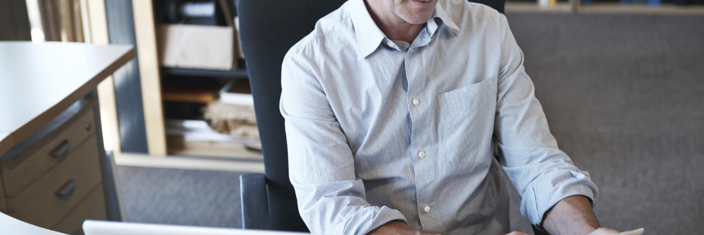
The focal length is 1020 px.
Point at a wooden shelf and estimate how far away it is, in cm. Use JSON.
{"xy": [205, 72], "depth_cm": 334.7}
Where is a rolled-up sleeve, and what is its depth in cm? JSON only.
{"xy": [531, 141], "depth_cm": 205.4}
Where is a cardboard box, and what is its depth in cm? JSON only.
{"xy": [197, 46], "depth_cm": 329.1}
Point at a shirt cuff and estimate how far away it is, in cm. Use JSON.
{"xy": [555, 193], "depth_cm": 197.6}
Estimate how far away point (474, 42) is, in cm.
208.0
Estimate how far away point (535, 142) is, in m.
2.051
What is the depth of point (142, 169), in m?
3.491
